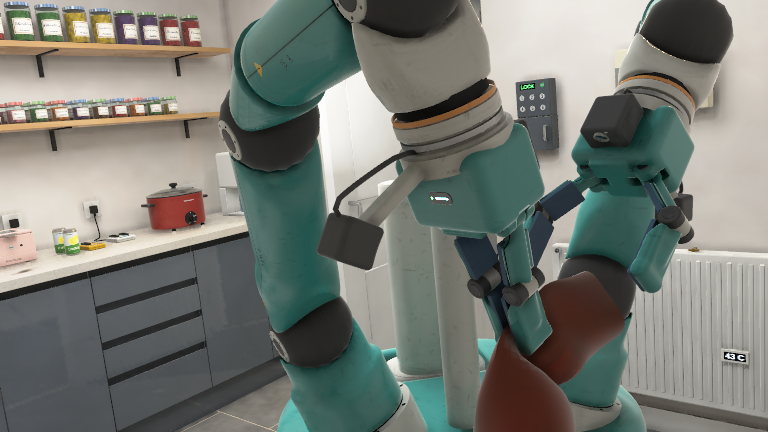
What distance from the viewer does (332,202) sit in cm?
207.6

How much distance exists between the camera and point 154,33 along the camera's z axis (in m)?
3.190

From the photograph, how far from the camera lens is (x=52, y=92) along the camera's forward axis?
9.889 ft

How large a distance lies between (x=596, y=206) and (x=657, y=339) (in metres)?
1.850

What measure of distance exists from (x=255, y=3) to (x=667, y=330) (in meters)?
2.750

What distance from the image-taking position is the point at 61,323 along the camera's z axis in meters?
2.506

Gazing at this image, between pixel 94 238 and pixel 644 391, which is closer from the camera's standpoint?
pixel 644 391

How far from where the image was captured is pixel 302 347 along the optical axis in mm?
782

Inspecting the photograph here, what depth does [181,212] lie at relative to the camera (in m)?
3.192

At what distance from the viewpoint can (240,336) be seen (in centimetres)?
320.7

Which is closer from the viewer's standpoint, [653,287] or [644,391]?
[653,287]

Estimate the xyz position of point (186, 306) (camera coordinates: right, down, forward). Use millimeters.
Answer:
(-935, 428, 2954)

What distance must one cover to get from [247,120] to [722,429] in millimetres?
2522

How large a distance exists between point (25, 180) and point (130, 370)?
1032 millimetres

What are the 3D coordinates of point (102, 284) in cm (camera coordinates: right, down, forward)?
(-118.8, 28.9, 263.4)

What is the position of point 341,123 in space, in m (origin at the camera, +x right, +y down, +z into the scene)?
(-0.141, -0.308, 2.078)

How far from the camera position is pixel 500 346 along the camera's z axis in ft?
1.295

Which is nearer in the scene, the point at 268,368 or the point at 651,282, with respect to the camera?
the point at 651,282

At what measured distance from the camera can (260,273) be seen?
72.4cm

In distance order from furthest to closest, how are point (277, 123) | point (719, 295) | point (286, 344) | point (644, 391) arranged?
1. point (644, 391)
2. point (719, 295)
3. point (286, 344)
4. point (277, 123)

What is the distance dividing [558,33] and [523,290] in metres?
2.381

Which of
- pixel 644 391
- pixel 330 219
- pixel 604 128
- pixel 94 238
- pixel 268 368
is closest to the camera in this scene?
pixel 330 219

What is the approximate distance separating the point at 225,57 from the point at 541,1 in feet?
6.666
